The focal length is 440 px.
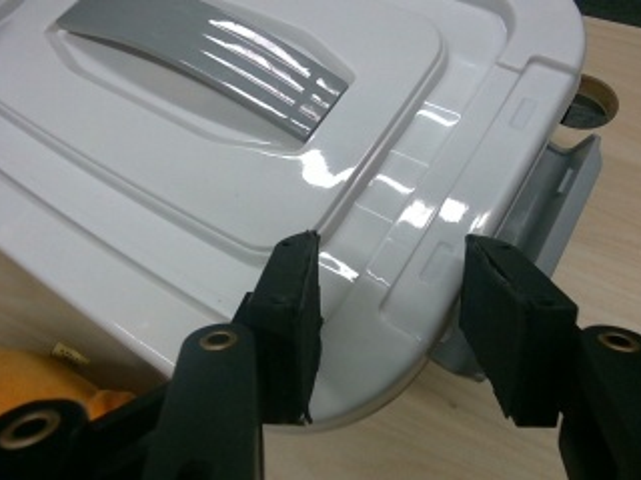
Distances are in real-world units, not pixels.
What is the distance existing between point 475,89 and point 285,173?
66 millimetres

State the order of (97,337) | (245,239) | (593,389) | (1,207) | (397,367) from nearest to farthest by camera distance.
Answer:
(593,389)
(397,367)
(245,239)
(1,207)
(97,337)

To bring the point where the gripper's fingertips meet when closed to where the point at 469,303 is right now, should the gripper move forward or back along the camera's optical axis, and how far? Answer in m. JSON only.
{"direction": "back", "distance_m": 0.024}

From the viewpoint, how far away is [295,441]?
21.8 centimetres

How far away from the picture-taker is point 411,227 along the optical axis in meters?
0.106

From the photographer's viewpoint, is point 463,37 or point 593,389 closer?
point 593,389

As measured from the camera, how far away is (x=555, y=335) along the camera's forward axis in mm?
65

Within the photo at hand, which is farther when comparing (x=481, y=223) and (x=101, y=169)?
(x=101, y=169)

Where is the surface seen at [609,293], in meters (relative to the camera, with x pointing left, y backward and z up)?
(-0.153, -0.218, -0.028)

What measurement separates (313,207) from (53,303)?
0.757 feet

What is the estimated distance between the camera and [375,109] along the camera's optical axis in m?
0.137

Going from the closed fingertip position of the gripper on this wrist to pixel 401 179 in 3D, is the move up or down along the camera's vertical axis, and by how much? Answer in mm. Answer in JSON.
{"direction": "up", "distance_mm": 24}

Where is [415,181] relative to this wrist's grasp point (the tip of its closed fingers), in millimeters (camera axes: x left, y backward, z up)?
(-9, -8, 23)

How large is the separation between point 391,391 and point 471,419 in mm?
140

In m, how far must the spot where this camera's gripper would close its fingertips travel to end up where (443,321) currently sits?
0.023

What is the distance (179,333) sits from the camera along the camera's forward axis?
0.351 ft

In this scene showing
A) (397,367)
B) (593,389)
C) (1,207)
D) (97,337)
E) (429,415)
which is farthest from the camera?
(97,337)

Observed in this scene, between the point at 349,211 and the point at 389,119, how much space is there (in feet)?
0.112

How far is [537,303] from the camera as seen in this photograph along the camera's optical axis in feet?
0.218

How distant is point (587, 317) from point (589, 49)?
0.667ft

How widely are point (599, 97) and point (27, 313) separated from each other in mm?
402

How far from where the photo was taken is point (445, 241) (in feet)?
0.331

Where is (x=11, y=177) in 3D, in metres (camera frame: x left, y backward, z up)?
(0.105, -0.156, 0.022)

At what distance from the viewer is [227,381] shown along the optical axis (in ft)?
0.188

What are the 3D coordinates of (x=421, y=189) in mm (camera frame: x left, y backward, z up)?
(-27, -112, 13)

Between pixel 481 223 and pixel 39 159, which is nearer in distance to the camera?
pixel 481 223

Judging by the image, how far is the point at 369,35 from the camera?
0.160 metres
